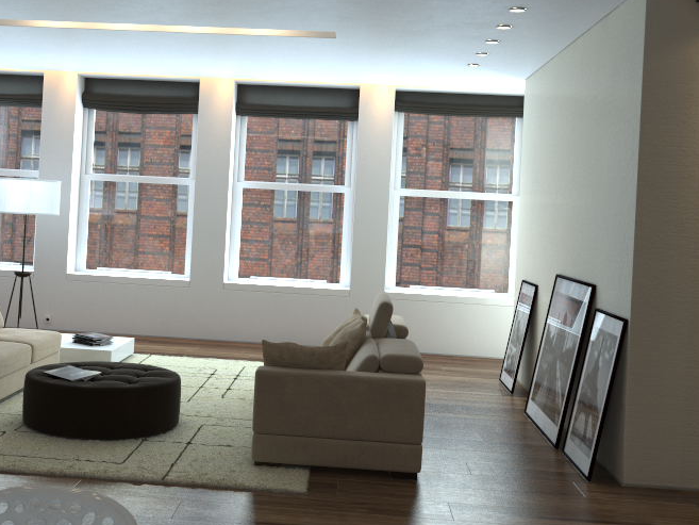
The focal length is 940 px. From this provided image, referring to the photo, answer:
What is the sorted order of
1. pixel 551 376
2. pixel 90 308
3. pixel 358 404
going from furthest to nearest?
pixel 90 308 → pixel 551 376 → pixel 358 404

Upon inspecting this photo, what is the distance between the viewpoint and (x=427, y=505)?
5.16m

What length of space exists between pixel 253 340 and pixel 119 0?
198 inches

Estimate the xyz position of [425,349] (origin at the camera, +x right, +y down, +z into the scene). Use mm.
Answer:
(846, 980, 10821)

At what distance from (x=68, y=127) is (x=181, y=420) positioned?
5281mm

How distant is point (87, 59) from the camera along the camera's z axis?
9.52 metres

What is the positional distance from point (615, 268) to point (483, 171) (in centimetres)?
507

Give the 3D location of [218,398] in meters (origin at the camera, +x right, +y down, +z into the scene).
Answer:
(-1.04, 1.08, 7.49)

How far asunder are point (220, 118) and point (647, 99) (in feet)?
19.6

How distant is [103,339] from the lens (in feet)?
28.7

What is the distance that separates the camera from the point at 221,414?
6.89 m

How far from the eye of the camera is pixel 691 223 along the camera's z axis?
5748 mm

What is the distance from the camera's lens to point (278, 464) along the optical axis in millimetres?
5626

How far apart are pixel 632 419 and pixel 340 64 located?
477cm

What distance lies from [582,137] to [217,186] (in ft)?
15.9

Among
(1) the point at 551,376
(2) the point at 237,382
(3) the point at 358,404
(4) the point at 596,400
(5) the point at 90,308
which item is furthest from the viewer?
(5) the point at 90,308

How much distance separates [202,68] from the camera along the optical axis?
32.3 feet

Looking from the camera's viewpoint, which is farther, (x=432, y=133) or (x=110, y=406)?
(x=432, y=133)

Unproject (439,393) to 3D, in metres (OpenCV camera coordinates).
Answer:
(0.79, 1.14, 8.45)

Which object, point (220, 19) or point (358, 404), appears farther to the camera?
point (220, 19)

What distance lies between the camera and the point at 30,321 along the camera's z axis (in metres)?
10.8

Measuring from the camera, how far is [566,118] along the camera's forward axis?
7.71 m
